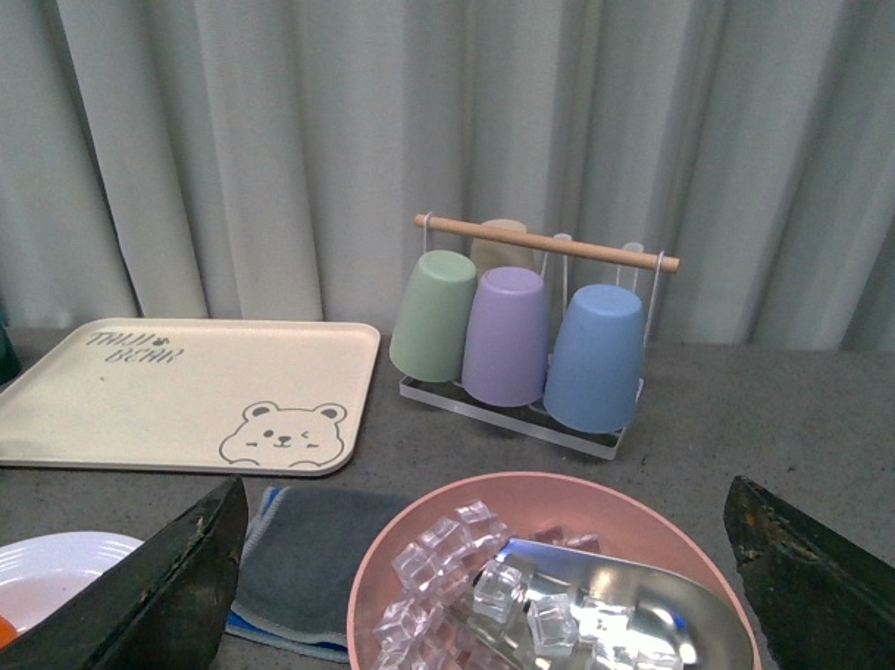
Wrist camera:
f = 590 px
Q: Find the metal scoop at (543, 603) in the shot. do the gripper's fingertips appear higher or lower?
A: higher
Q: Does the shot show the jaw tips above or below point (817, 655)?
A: above
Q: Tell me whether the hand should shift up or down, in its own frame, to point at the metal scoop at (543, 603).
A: down
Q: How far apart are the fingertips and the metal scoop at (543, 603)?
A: 24.4 cm
